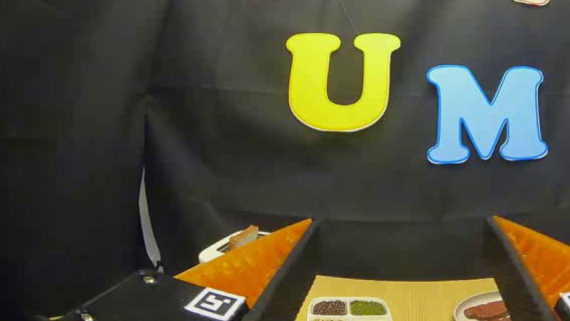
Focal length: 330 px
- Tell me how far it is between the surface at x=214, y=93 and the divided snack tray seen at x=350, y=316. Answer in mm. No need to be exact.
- They're about 733 mm apart.
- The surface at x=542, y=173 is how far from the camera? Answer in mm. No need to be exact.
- I'd say 670 mm.
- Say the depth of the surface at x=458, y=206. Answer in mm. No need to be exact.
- Close to 742 mm.
